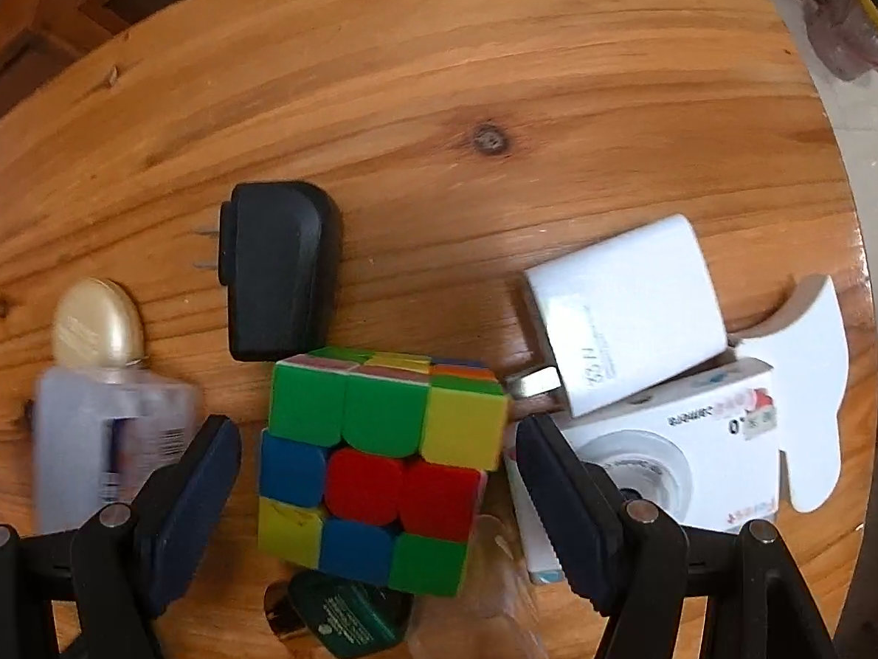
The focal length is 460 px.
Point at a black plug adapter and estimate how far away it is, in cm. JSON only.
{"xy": [278, 274], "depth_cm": 13.1}
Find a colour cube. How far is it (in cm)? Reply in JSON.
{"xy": [374, 466], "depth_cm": 9.3}
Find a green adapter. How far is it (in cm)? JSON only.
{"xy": [352, 620], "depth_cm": 10.9}
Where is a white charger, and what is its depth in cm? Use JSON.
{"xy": [625, 311], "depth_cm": 10.9}
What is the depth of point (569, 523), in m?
0.077
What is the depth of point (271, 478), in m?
0.098
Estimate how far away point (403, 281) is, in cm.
14.7
